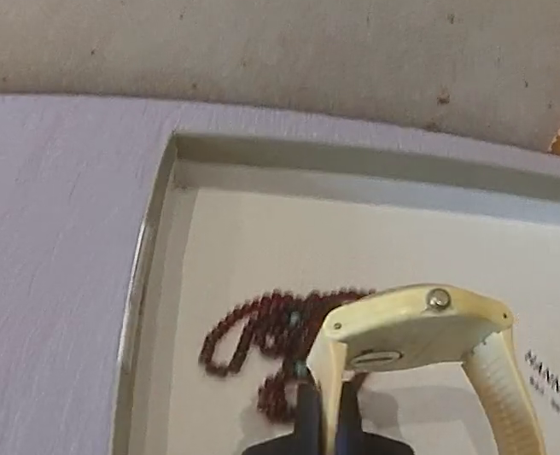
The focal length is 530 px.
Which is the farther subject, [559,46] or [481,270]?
[559,46]

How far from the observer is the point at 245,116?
262mm

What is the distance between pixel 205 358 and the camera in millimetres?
167

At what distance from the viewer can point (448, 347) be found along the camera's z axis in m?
0.118

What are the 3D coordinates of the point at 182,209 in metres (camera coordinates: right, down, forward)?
(-0.039, -0.008, 0.209)

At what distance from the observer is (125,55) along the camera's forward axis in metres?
0.263

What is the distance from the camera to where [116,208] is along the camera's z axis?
0.210m

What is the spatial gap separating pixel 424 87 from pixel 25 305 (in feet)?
0.745

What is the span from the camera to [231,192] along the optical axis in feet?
0.724

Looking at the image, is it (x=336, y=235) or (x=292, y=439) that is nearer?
(x=292, y=439)

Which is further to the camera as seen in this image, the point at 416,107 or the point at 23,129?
the point at 416,107

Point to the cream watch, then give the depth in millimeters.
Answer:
(440, 347), 117 millimeters

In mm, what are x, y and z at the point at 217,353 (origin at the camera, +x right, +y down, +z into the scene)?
(-21, 42, 170)

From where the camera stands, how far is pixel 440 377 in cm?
17.5

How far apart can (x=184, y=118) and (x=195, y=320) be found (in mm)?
115

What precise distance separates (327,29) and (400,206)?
10.0 centimetres

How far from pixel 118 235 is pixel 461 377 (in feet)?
0.463

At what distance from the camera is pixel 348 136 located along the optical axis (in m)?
0.265
